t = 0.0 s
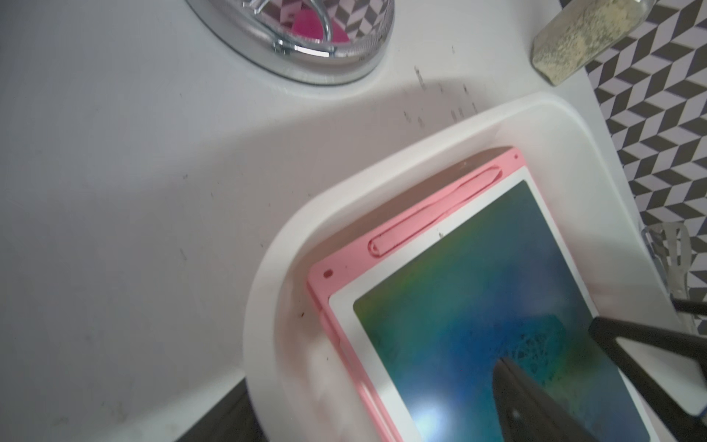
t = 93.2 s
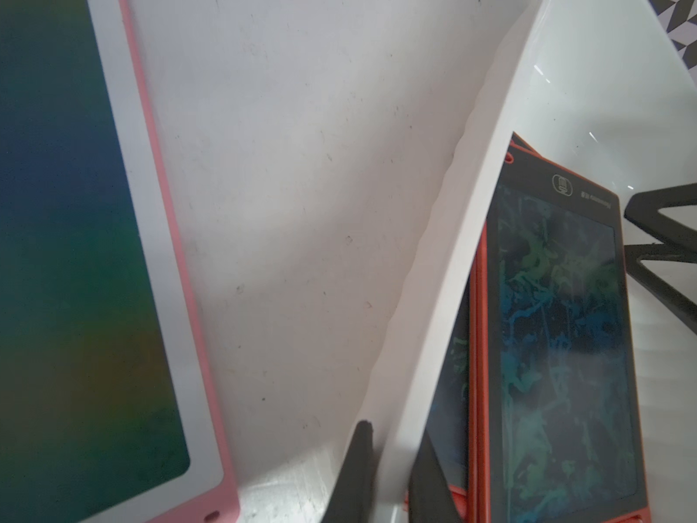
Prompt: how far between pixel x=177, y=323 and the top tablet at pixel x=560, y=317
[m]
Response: The 3D distance between pixel x=177, y=323 and the top tablet at pixel x=560, y=317 comes to 0.175 m.

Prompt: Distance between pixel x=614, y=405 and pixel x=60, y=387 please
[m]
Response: From pixel x=614, y=405 to pixel x=60, y=387 it is 0.239 m.

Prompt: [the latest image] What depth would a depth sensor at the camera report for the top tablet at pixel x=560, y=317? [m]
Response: The distance between the camera and the top tablet at pixel x=560, y=317 comes out to 0.144 m.

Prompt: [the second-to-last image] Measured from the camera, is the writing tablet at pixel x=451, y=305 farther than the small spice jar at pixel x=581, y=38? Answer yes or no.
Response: No

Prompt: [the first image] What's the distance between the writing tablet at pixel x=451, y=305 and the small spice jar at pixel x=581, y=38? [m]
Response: The distance from the writing tablet at pixel x=451, y=305 to the small spice jar at pixel x=581, y=38 is 0.350 m.

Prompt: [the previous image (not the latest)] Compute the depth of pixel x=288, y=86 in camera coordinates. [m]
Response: The distance between the camera and pixel x=288, y=86 comes out to 0.181 m.

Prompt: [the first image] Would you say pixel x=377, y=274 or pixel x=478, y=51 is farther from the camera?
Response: Seen from the camera, of pixel x=377, y=274 and pixel x=478, y=51 the further one is pixel x=478, y=51.

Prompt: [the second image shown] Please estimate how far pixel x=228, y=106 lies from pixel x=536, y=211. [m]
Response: distance from pixel x=228, y=106 to pixel x=536, y=211 is roughly 0.156 m

